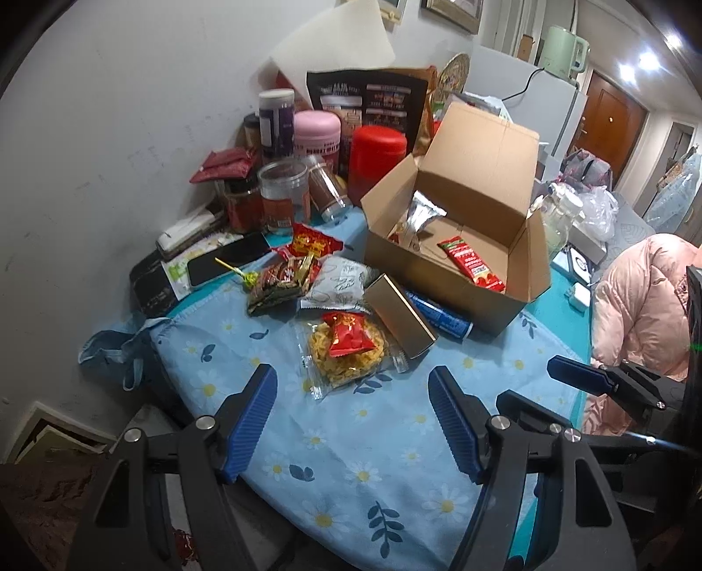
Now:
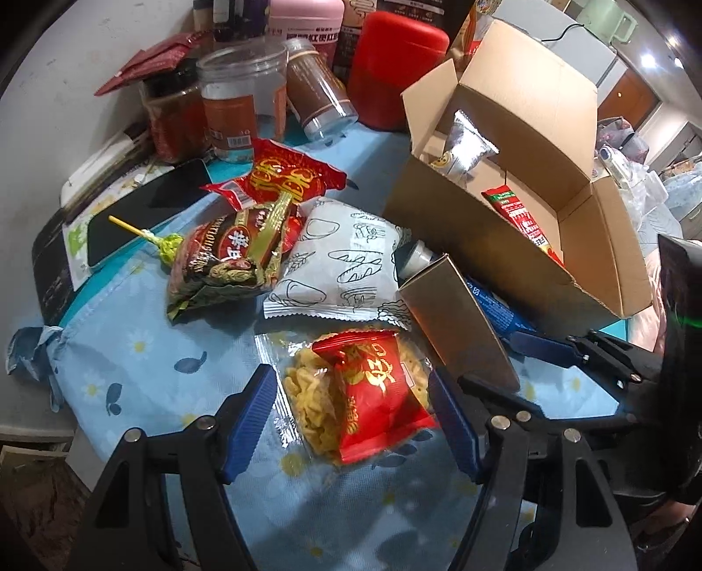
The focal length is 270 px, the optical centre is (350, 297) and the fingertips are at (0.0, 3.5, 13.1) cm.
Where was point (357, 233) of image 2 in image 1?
[344, 269]
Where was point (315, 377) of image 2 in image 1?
[323, 334]
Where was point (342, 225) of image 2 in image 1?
[338, 266]
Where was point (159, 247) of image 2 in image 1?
[244, 277]
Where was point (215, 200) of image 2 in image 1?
[275, 255]
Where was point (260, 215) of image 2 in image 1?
[299, 262]
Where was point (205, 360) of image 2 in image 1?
[267, 333]
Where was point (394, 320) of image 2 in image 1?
[363, 309]
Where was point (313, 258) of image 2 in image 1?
[324, 280]
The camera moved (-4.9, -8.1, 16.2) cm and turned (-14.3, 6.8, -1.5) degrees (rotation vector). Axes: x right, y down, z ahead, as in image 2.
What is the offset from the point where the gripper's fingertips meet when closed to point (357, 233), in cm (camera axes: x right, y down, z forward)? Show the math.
In image 1: (344, 269)
Lens distortion: small
With the camera's turn undone = (344, 269) rotated by (14.3, -6.8, 1.5) degrees = (312, 196)
Shift in x = 312 − 357 = -45 px
Pixels from centre = 312 − 350 = -38 px
Depth = (focal length × move right − pixels from centre × move ahead) / shift = (270 × (-4.9) − (-38) × 16.2) / (-45) = (-1323 − (-615.6)) / (-45) = -707.4 / (-45) = 15.7 cm
Right of the camera = (x − centre x) × depth / focal length = (357 − 350) × 15.7 / 270 = 0.4 cm
Down from the camera = (y − centre y) × depth / focal length = (233 − 297) × 15.7 / 270 = -3.7 cm
From the fingertips = (right, down, depth) − fingertips = (0.4, -3.7, 15.7) − (0.0, 3.5, 13.1) = (0.4, -7.2, 2.6) cm
Between the fingers? no
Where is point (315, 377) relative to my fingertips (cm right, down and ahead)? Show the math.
In image 1: (323, 334)
Lens distortion: small
With the camera's turn undone = (323, 334) rotated by (14.3, -6.8, 1.5) degrees = (290, 265)
Shift in y = 265 − 377 = -112 px
Pixels from centre = 265 − 297 = -32 px
Depth = (focal length × move down − pixels from centre × move ahead) / shift = (270 × (-8.1) − (-32) × 16.2) / (-112) = (-2187 − (-518.4)) / (-112) = -1668.6 / (-112) = 14.9 cm
Right of the camera ≈ -2.0 cm
Down from the camera ≈ 4.6 cm
From the fingertips = (right, down, depth) − fingertips = (-2.0, 4.6, 14.9) − (0.0, 3.5, 13.1) = (-2.0, 1.1, 1.8) cm
Between the fingers? no
